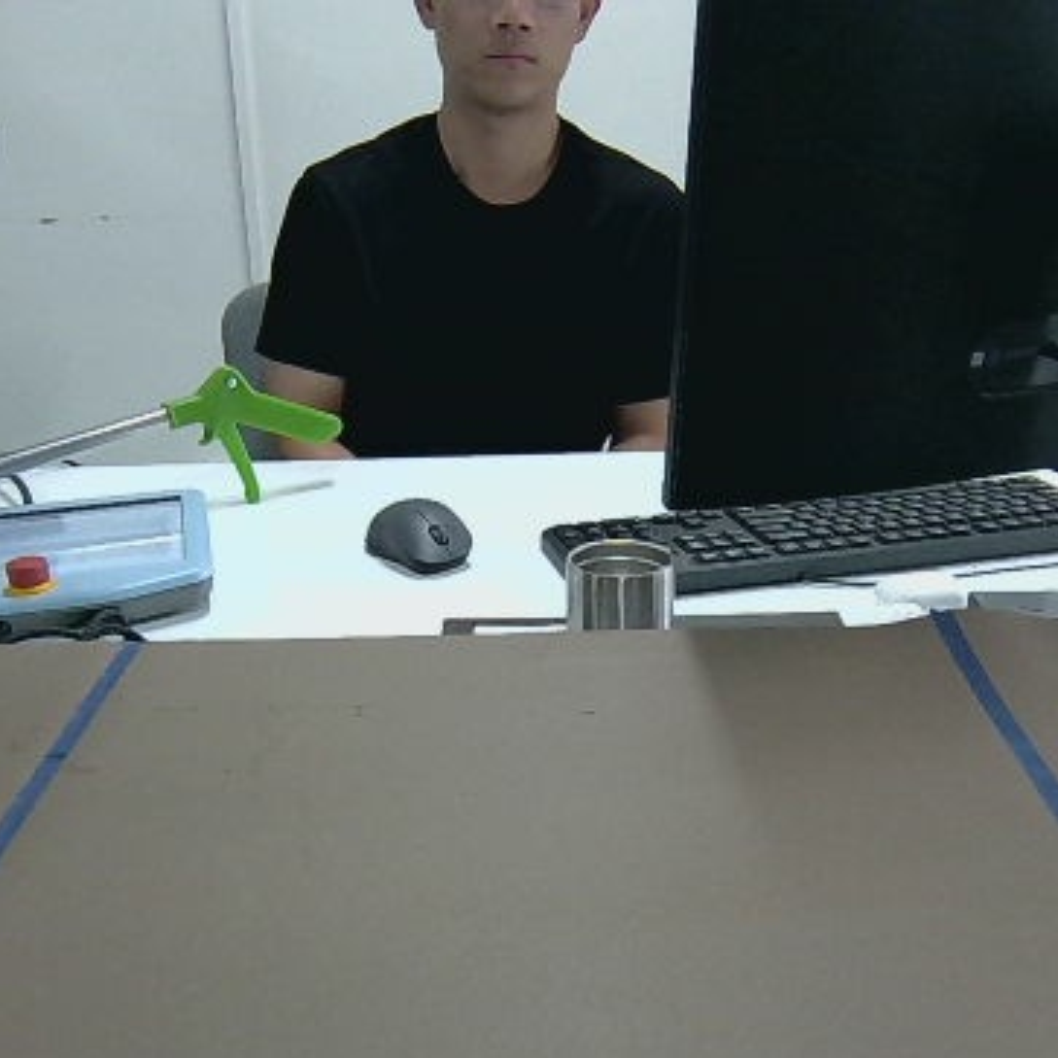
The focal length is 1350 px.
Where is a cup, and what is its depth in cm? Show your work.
Pixel: (622, 581)
Endpoints: (566, 584), (674, 584)
Size in the image = 674 - 566 = 108 px
Physical size ≈ 5.6 cm
Distance = focal length * physical size / size in the image = 1350 * 5.6 / 108 = 70.0 cm
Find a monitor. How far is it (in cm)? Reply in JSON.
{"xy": [945, 187], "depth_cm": 67.7}
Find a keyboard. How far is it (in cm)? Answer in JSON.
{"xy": [998, 517], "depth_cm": 106.0}
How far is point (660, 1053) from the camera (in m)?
0.39
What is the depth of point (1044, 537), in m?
1.03
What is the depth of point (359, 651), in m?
0.66
